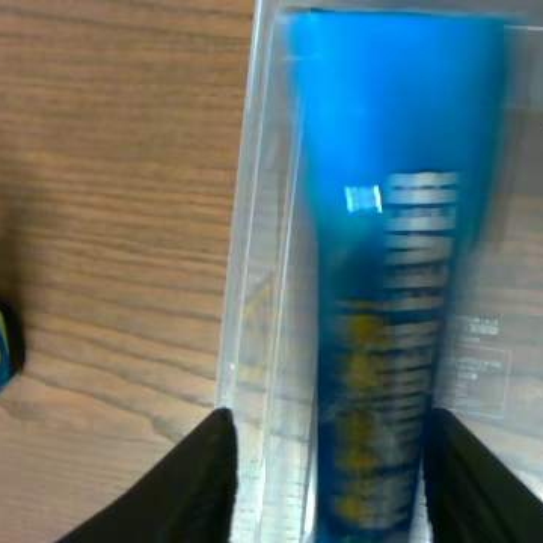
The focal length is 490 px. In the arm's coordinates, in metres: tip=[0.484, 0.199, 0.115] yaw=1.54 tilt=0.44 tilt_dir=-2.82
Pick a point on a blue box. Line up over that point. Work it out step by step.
Blue box: pixel (391, 300)
Going straight down, the gripper lands at: (329, 448)
Gap right in the image ≈ 0.012 m
Gap up in the image ≈ 0.029 m
Image right, in the arm's axes = (cos(yaw), sin(yaw)) = (cos(1.54), sin(1.54)) = (0.031, 1.000)
Image up, in the arm's axes = (-sin(yaw), cos(yaw)) = (-1.000, 0.031)
Move = gap right × image right + gap up × image up = 0.012 × (0.031, 1.000) + 0.029 × (-1.000, 0.031) = (-0.029, 0.013) m
Goal = tip + move = (0.484, 0.199) + (-0.029, 0.013) = (0.455, 0.212) m
Distance to move = √((-0.029)² + 0.013²) = 0.032 m
Already lined up (within 0.02 m)? 0.032 ≥ 0.02, so no
